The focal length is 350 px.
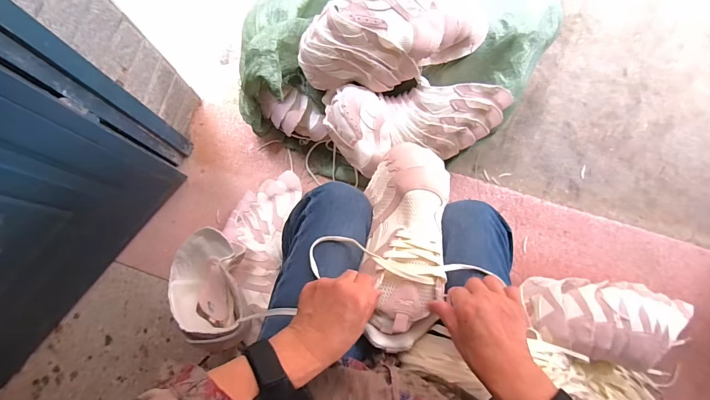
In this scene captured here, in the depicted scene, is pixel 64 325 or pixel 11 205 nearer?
pixel 11 205

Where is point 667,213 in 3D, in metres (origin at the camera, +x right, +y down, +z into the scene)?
(0.841, 0.035, 0.954)

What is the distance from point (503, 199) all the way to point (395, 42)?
504mm

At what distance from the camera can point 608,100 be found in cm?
103.7

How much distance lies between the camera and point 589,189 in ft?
3.139

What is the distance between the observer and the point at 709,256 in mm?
890

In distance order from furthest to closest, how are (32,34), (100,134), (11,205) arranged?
1. (100,134)
2. (11,205)
3. (32,34)

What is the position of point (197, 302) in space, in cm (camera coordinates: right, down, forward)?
(-30.3, 19.8, 68.3)

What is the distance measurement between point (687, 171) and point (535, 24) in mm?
637

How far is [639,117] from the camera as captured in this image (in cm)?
101.9

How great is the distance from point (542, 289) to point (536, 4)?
622 mm

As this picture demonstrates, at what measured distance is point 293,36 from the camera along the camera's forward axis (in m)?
0.800

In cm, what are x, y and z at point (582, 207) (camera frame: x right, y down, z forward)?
(60.5, 1.9, 94.3)

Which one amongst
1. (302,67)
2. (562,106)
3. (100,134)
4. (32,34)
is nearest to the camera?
(32,34)

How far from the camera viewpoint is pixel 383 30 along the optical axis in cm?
68.3

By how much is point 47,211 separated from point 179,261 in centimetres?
25.6

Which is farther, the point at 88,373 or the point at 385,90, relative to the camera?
the point at 88,373

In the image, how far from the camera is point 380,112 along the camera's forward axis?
2.413 ft

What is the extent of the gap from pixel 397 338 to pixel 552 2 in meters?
0.802

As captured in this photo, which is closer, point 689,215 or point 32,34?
point 32,34

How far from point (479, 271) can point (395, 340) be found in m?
0.135

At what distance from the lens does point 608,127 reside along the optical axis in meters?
1.016

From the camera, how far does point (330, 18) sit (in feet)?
2.299
